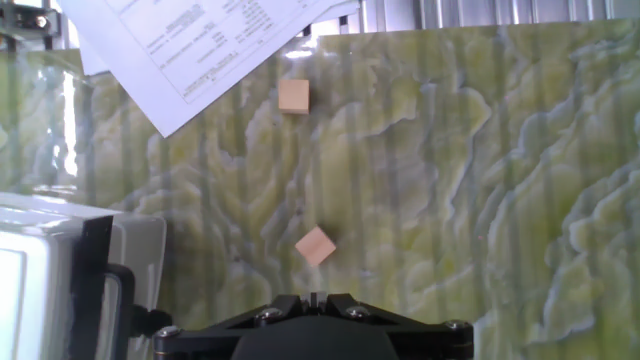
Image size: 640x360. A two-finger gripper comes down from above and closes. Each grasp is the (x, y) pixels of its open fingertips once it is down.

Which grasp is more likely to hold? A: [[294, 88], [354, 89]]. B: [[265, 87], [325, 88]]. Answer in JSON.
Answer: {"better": "B", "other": "finger_hits_object"}

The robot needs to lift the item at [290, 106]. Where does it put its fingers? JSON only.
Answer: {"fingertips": [[270, 99], [319, 100]]}

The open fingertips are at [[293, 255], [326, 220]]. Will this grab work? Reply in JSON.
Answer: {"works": true}

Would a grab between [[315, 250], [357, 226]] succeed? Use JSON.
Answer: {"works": false, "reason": "finger_hits_object"}

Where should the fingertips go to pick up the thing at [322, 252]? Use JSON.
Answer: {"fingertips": [[297, 260], [334, 227]]}

